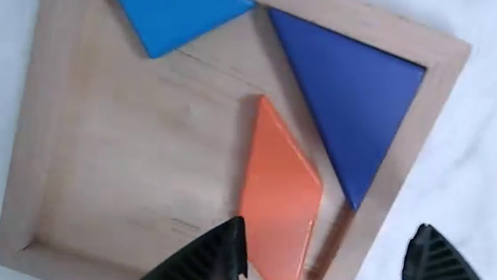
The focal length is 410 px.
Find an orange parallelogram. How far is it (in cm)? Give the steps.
Location: (280, 197)
Opposite edges: (239, 198), (319, 212)
Span in the image = √((319 - 239)² + (212 - 198)²) = 81 px
Actual span ≈ 2.5 cm
Depth = focal length × actual span / span in the image = 410 × 2.5 / 81 = 12.7 cm
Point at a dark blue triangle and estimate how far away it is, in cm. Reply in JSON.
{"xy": [355, 100], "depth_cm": 11.7}
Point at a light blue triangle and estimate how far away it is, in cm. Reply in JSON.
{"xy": [164, 0], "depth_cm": 11.0}
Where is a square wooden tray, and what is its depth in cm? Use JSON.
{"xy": [35, 166], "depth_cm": 13.0}
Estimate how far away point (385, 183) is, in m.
0.125
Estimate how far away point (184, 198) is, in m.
0.134
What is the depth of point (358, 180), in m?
0.124
